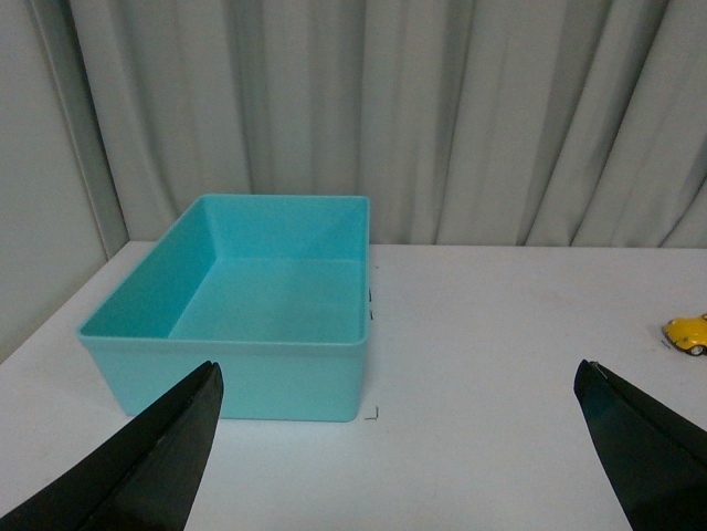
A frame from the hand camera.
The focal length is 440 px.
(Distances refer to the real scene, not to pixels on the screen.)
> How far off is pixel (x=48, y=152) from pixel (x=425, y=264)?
20.4 in.
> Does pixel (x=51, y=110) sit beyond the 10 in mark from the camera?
Yes.
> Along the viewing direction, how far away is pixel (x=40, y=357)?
18.5 in.
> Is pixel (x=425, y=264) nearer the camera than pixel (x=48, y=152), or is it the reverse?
Pixel (x=48, y=152).
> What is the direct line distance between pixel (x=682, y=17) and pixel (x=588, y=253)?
13.3 in.
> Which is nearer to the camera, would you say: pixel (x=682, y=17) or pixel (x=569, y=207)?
Pixel (x=682, y=17).
